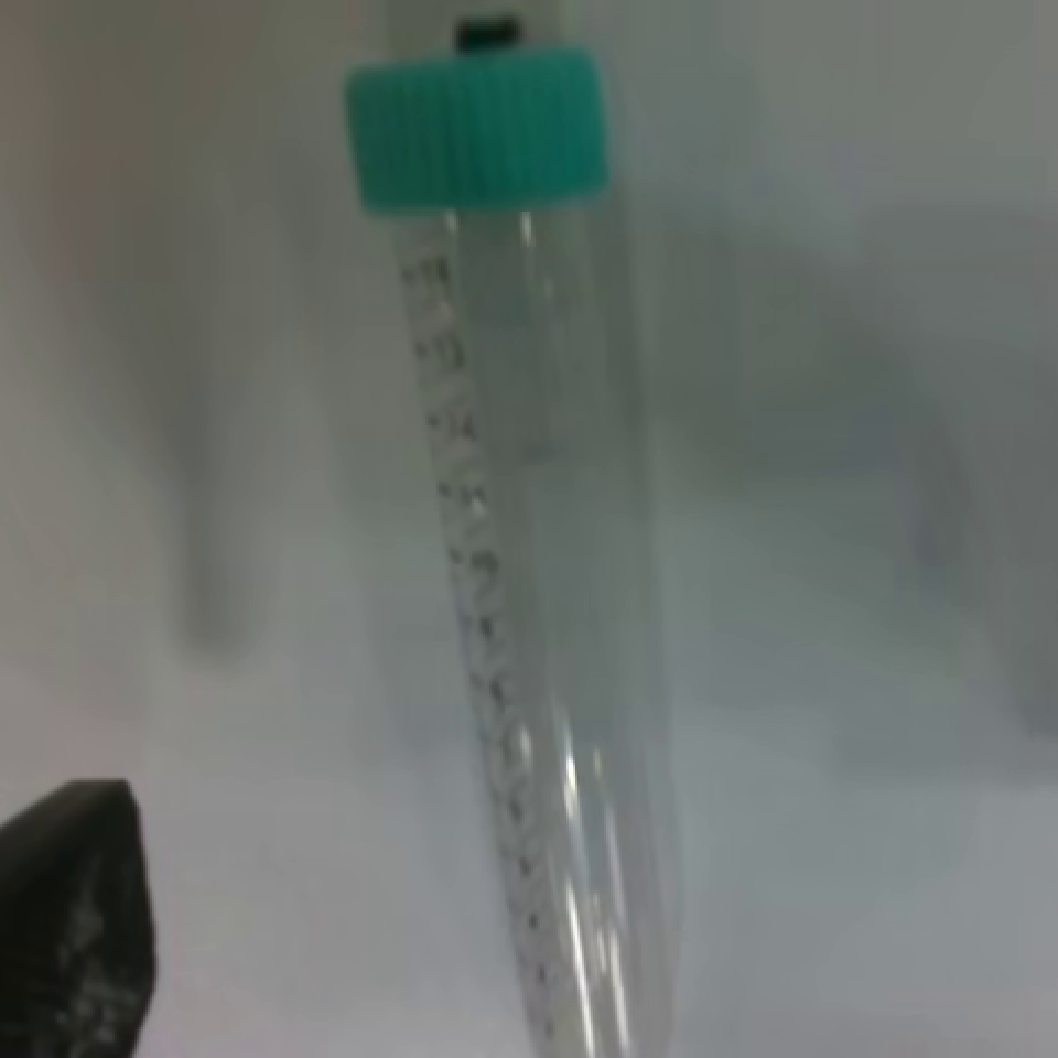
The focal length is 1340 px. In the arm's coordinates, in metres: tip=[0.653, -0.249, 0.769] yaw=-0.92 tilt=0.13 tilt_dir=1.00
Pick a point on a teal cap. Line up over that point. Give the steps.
Teal cap: at (481, 131)
Where the gripper would land: (641, 737)
Error right in the image ~ -0.015 m
Error up in the image ~ 0.063 m
Image right, in the arm's axes = (cos(yaw), sin(yaw)) = (cos(-0.92), sin(-0.92)) = (0.606, -0.796)
Image up, in the arm's axes = (-sin(yaw), cos(yaw)) = (0.796, 0.606)
Move = error right * image right + error up * image up = -0.015 * (0.606, -0.796) + 0.063 * (0.796, 0.606) = (0.041, 0.050) m
Target = tip + move = (0.653, -0.249) + (0.041, 0.050) = (0.694, -0.199) m
Length of the move = sqrt(0.041**2 + 0.050**2) = 0.065 m
Lined up before the move (within 0.02 m)? 0.065 >= 0.02, so no
